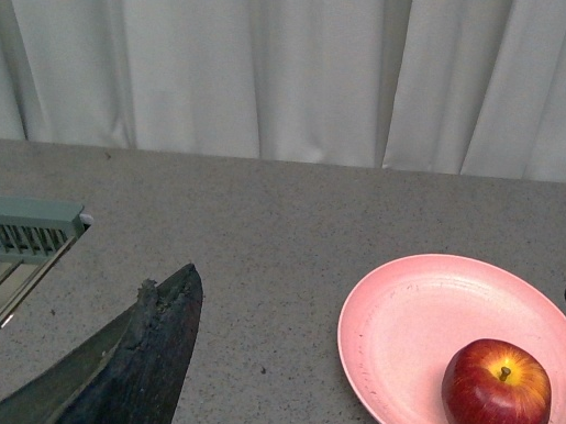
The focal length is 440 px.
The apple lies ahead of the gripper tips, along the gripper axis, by 12 centimetres.
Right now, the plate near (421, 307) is 38 centimetres from the gripper tips.
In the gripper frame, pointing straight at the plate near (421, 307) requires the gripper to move down.
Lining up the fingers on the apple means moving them 10 centimetres to the right and 20 centimetres down.
